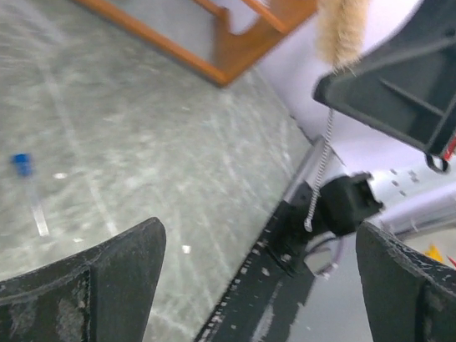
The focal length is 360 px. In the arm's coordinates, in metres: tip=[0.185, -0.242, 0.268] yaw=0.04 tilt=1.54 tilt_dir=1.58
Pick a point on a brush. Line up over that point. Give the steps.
Brush: pixel (342, 18)
Going straight down, the gripper lands at: (40, 334)
Error right in the image ≈ -0.002 m
Error up in the image ≈ 0.092 m
Image right, in the arm's axes = (cos(yaw), sin(yaw)) = (cos(0.04), sin(0.04)) = (0.999, 0.040)
Image up, in the arm's axes = (-sin(yaw), cos(yaw)) = (-0.040, 0.999)
Move = error right × image right + error up × image up = -0.002 × (0.999, 0.040) + 0.092 × (-0.040, 0.999) = (-0.006, 0.092) m
New position = tip + move = (0.185, -0.242) + (-0.006, 0.092) = (0.179, -0.150) m
Distance to move = √((-0.006)² + 0.092²) = 0.092 m
Already lined up (within 0.02 m)? 0.092 ≥ 0.02, so no
